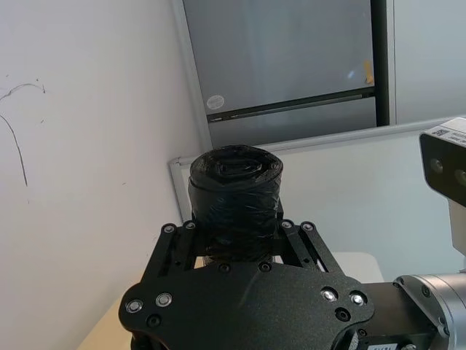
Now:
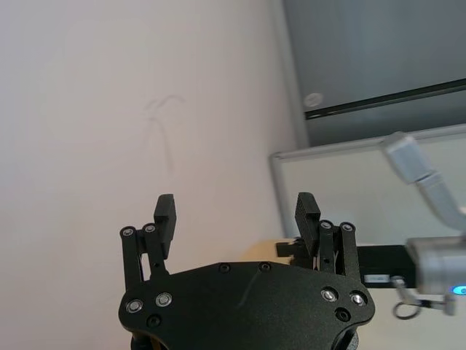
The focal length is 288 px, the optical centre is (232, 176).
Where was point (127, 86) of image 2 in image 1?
out of view
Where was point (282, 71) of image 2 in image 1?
[184, 70]
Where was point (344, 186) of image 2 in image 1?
hidden
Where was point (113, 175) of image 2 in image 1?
out of view
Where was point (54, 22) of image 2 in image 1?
out of view
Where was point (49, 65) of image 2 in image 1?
out of view
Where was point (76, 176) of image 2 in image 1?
out of view
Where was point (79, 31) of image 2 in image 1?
out of view
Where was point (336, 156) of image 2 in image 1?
hidden
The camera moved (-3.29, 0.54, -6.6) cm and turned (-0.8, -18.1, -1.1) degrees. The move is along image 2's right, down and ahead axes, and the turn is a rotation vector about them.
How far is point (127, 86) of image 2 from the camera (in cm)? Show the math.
Same point in image 1: out of view, so can't triangulate
Depth by eye ≈ 47.0 cm
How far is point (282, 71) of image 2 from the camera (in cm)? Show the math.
Same point in image 1: (184, 70)
Lens distortion: small
Without the rotation = (184, 70) rotated by (0.8, 18.1, 1.1) degrees = (278, 65)
Shift in y = 65 − 71 = -6 px, too small to triangulate
Depth by eye ≈ 115.9 cm
